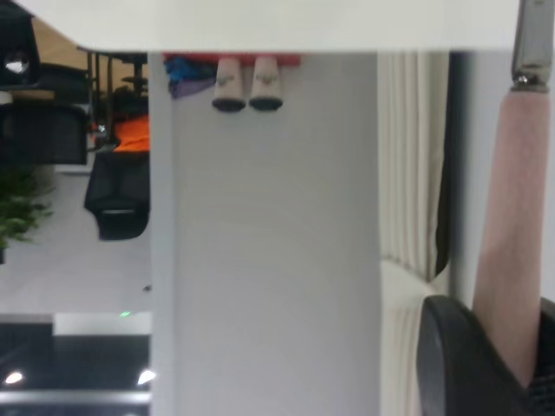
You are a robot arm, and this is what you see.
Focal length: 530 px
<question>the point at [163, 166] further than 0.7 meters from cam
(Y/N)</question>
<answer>Y.</answer>
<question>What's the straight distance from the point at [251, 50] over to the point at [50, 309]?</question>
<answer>4.15 meters.</answer>
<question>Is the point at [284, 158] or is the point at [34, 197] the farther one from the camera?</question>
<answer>The point at [34, 197].</answer>
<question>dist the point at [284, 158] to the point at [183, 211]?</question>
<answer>0.34 meters.</answer>
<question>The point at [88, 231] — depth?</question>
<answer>4.13 meters.</answer>
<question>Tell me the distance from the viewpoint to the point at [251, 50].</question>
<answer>0.62 meters.</answer>
